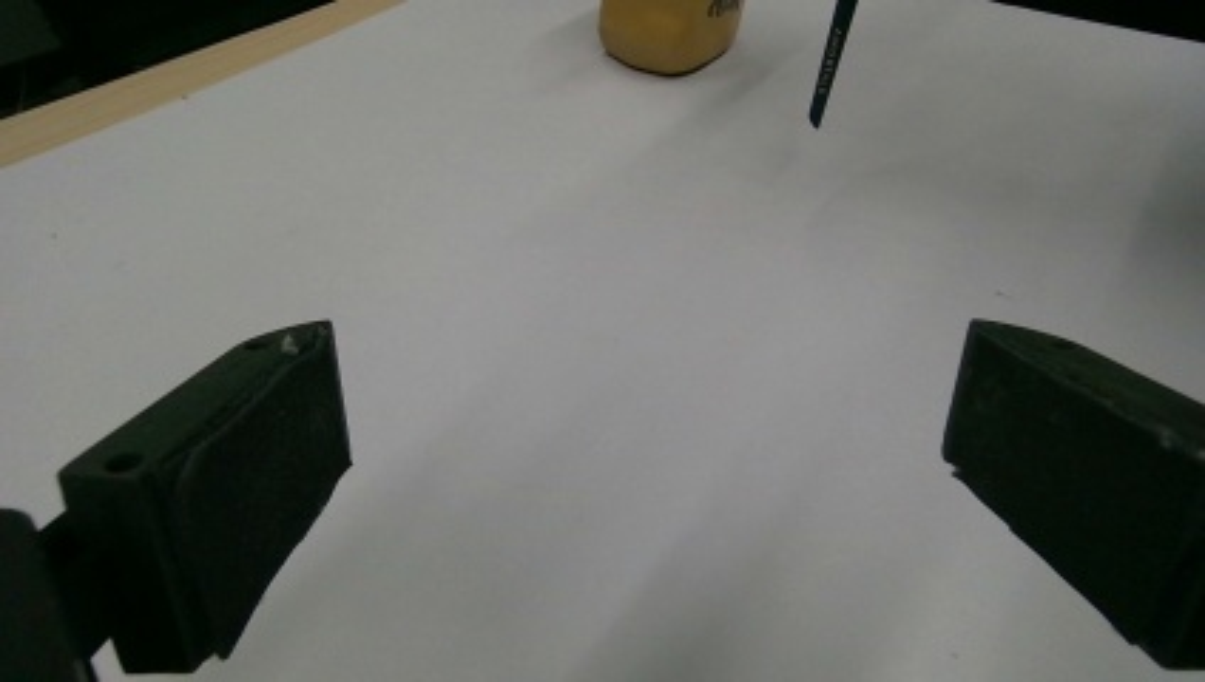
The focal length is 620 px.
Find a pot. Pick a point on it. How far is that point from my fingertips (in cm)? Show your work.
Where the fingertips would meet: at (655, 382), depth ~ 11.4 cm
Pot: at (669, 32), depth ~ 31.4 cm
Forward = object depth - fingertip depth = 31.4 - 11.4 = 20.0 cm
Right of the fingertips ~ 2.4 cm
Down from the fingertips ~ -16.5 cm
Total distance = sqrt(forward**2 + right**2 + down**2) = sqrt(20.0**2 + 2.4**2 + (-16.5)**2) = 26.0 cm
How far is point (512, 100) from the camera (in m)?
0.319
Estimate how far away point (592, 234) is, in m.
0.250
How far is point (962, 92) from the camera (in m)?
0.326
